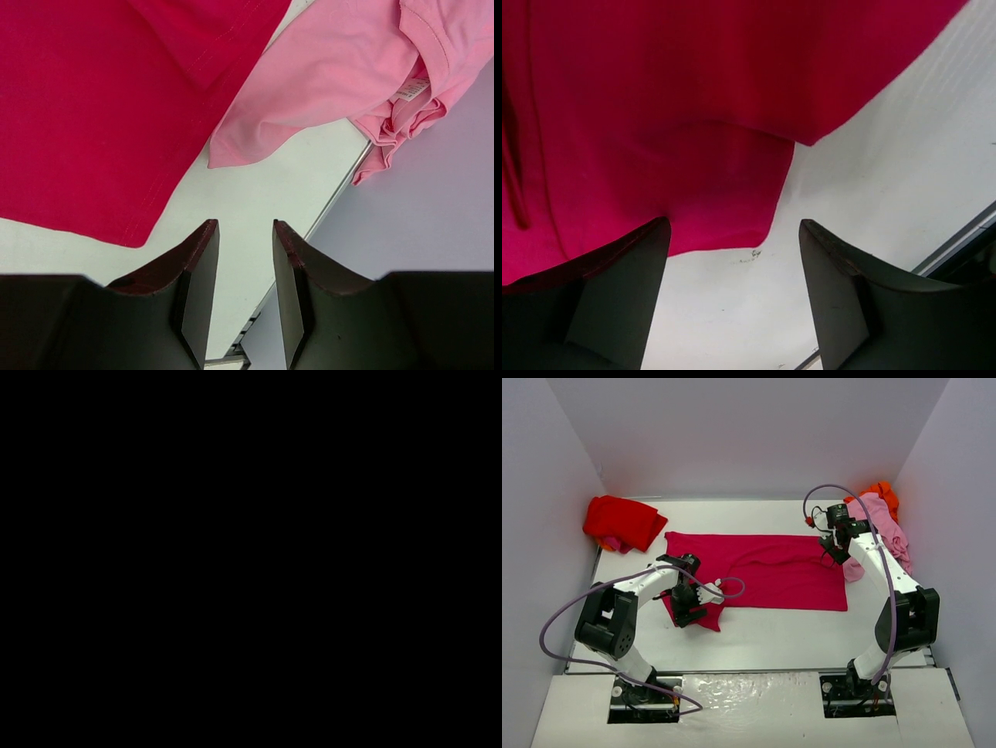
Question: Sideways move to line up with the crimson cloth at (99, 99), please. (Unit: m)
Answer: 0.107 m to the left.

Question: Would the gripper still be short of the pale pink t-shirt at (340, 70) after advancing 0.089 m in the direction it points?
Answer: Yes.

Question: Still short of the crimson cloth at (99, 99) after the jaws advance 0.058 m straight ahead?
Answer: Yes.

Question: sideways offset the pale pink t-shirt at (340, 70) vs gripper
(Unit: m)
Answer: 0.085 m to the right.

